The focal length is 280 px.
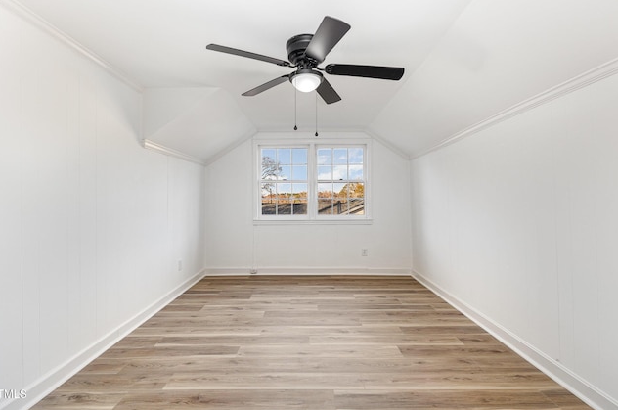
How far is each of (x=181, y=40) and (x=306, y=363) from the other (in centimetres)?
254

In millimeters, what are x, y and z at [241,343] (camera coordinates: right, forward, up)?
(-573, 2389, -1174)

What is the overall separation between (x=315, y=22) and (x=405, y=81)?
51.6 inches

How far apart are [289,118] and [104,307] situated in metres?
3.00

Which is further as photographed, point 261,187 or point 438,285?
point 261,187

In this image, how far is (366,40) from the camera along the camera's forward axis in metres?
2.07

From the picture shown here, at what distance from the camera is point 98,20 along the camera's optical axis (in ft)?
5.90

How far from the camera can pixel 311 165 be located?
470 centimetres

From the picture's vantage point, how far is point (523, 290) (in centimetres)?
222

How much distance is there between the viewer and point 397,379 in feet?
6.31

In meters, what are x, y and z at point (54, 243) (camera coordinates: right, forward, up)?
(-1.66, 1.84, -0.25)

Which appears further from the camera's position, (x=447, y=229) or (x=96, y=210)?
(x=447, y=229)

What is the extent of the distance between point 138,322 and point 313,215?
2.77m

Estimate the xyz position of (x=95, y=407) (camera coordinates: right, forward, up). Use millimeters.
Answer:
(-1261, 1666, -1195)

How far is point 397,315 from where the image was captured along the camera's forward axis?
297 cm

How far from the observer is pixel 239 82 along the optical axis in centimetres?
281

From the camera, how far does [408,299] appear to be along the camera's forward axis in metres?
3.45

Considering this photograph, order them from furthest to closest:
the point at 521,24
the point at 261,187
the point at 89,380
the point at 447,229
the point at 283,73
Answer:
the point at 261,187 > the point at 447,229 > the point at 283,73 > the point at 89,380 > the point at 521,24

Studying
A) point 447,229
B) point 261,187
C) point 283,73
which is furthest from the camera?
point 261,187

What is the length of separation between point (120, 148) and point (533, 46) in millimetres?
3177

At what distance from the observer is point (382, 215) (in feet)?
15.1

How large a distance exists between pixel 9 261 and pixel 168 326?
58.5 inches

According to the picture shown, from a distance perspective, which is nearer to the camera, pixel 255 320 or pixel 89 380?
pixel 89 380
